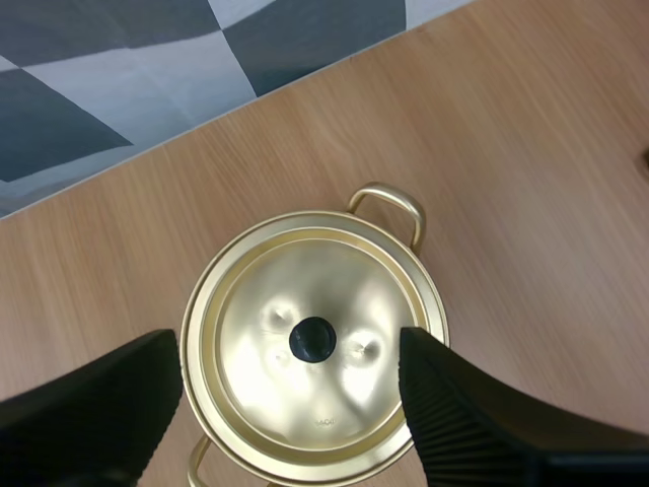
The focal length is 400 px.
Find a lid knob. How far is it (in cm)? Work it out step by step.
Pixel: (311, 340)
Opposite edges: (289, 339), (336, 339)
Size in pixels = 336 − 289 = 47 px
Physical size ≈ 2.9 cm
Depth = focal length × physical size / size in pixels = 400 × 2.9 / 47 = 24.7 cm
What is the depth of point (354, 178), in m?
0.345
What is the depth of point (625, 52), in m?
0.344
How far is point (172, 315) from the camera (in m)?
0.337
